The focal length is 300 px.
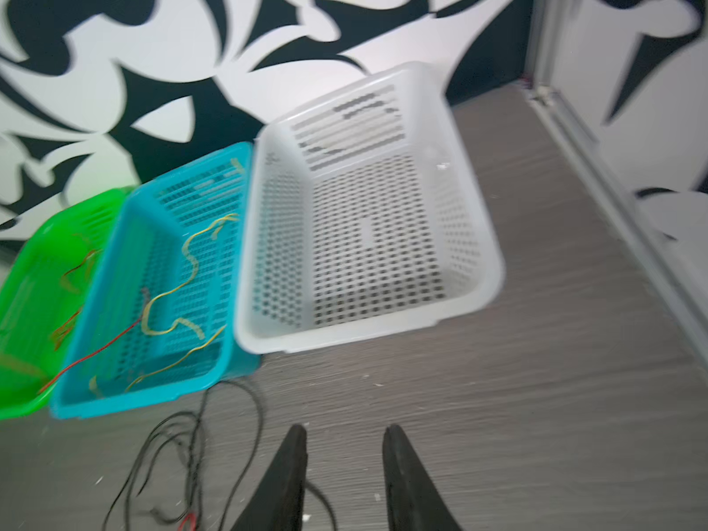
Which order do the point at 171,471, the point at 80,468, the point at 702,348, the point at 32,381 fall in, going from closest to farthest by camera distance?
the point at 702,348 → the point at 171,471 → the point at 80,468 → the point at 32,381

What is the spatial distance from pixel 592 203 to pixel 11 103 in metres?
0.832

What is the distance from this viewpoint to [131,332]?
1.478 feet

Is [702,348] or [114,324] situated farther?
[114,324]

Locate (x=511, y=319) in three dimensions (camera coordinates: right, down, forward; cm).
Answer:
(16.9, 5.5, 32.3)

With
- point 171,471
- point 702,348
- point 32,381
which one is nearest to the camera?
point 702,348

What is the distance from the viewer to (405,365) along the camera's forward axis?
0.338m

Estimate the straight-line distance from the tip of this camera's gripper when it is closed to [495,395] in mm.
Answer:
256

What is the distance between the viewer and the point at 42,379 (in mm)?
530

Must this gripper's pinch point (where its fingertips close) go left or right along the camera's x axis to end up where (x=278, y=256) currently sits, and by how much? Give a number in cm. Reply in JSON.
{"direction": "left", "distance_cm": 10.0}

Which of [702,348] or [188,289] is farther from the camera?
[188,289]

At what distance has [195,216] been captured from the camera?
55.7cm

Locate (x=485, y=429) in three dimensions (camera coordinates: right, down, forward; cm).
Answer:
(12.7, 14.7, 28.8)

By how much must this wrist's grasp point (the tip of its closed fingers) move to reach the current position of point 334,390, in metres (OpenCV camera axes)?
(-0.023, 0.088, 0.258)

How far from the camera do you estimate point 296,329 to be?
0.371m

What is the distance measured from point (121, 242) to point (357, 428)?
460 millimetres

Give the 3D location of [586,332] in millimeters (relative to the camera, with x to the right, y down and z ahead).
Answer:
(229, 61, 296)

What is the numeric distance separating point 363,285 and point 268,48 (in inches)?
13.82

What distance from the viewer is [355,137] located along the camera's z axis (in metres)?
0.476

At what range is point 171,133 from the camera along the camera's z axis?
0.517m

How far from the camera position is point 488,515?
0.848 ft

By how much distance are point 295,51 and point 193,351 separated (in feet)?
1.456

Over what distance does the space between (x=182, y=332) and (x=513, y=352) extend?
0.464m

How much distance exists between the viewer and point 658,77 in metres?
0.313

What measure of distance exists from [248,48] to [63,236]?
540mm

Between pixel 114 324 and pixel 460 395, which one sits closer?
pixel 460 395

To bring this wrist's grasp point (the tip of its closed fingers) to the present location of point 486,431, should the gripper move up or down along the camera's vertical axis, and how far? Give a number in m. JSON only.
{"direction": "down", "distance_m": 0.097}
